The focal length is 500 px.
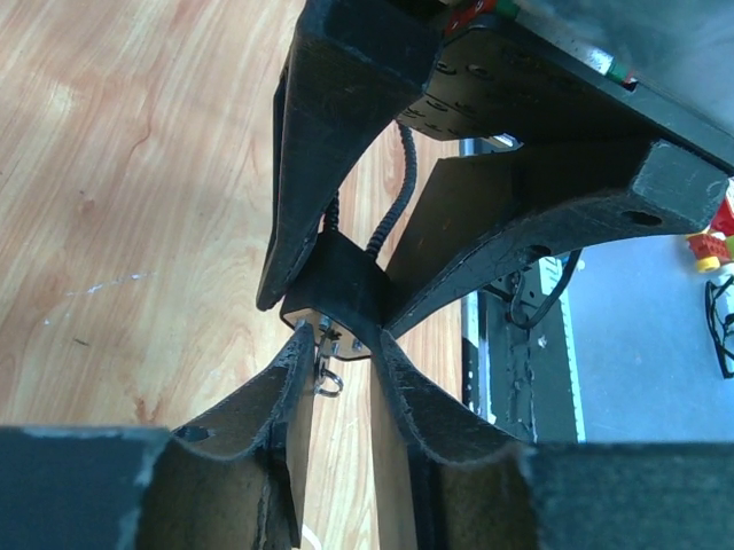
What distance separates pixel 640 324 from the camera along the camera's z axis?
1.772 feet

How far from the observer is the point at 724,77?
8.3 cm

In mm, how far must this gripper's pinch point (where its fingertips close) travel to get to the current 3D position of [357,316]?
9

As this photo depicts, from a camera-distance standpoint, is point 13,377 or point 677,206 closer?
point 677,206

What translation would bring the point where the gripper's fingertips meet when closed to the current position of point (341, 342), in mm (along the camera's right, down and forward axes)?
(-1, 2, 5)

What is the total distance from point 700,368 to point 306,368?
24.70 inches

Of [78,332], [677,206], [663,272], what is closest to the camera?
[677,206]

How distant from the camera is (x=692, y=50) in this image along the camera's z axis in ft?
0.265

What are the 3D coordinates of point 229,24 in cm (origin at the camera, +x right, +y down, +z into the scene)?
(-10.0, -18.2, 35.7)

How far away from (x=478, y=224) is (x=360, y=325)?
4.8 centimetres

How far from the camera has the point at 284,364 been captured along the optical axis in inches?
4.28

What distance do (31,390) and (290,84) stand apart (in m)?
0.192

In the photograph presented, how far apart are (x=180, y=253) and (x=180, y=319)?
1.48 inches

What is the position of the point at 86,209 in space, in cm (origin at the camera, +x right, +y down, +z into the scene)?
(-14.4, -3.4, 24.8)

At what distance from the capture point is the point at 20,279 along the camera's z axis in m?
0.219

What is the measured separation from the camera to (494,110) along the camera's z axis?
11.5 cm

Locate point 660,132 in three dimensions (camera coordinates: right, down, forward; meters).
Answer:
(0.053, -0.026, 0.091)

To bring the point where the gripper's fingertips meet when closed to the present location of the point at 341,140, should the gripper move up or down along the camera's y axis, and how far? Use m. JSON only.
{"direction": "up", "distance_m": 0.047}

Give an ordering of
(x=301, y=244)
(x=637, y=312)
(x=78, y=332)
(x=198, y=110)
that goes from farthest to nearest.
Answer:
(x=637, y=312), (x=198, y=110), (x=78, y=332), (x=301, y=244)

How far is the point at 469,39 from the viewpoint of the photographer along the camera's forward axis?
3.40 inches

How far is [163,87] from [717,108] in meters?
0.298

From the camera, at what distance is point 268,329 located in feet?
0.929

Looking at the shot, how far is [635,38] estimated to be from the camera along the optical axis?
8.1 cm

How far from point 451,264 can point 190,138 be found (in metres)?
0.223

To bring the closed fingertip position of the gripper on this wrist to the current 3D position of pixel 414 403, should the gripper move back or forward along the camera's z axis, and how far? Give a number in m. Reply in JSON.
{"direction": "back", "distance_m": 0.059}

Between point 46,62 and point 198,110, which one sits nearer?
point 46,62

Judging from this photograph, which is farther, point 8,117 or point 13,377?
point 8,117
